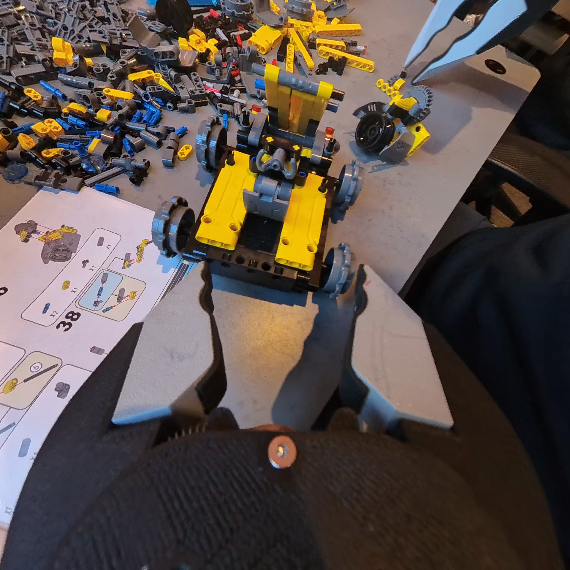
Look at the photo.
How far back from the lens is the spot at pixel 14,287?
145 mm
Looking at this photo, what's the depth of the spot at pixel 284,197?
142 mm
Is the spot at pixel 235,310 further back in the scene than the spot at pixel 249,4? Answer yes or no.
no
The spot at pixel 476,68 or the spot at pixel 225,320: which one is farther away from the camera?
the spot at pixel 476,68
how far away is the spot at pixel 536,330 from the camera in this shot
162 mm
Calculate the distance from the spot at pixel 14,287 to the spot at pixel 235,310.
132 mm
